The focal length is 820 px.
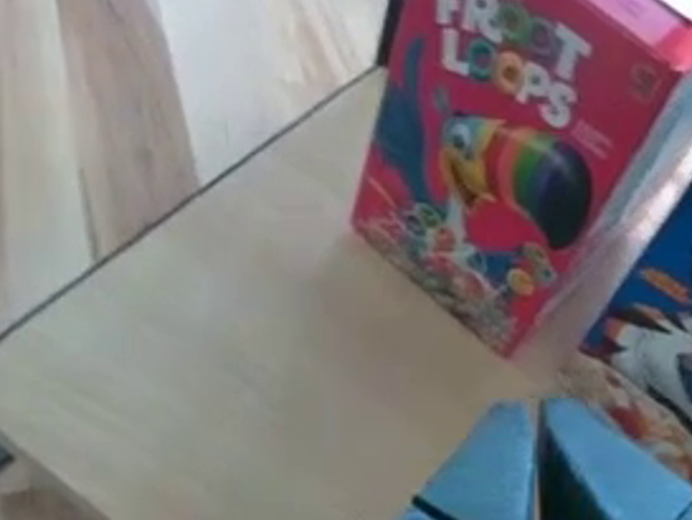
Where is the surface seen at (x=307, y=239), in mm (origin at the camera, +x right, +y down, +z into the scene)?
(-11, -7, 284)

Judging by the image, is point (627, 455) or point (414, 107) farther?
point (414, 107)

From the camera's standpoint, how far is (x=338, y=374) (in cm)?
25.4

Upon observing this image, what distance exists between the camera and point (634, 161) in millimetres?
194

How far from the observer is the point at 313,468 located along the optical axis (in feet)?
0.770

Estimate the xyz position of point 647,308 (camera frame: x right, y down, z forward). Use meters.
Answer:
(0.084, 0.013, 0.220)

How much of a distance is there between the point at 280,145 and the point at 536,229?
118 mm

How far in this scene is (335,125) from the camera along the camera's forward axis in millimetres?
320

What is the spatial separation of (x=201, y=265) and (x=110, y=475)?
74mm

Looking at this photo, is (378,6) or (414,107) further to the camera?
(378,6)

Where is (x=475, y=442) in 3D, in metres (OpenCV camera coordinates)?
(0.014, 0.019, 0.086)

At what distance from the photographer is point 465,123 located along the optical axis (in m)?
0.224

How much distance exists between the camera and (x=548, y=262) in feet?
0.751

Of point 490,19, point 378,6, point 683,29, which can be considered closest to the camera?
point 683,29

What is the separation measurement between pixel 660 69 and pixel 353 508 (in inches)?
5.51

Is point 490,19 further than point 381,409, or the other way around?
point 381,409

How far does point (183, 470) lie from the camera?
9.02 inches

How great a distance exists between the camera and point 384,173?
0.260 m

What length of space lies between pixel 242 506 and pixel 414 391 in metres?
0.062

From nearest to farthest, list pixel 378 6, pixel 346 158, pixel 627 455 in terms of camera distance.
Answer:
pixel 627 455
pixel 346 158
pixel 378 6

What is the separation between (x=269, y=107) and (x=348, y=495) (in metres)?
0.208

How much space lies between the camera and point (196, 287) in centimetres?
26.6

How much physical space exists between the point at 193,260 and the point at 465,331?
0.090m
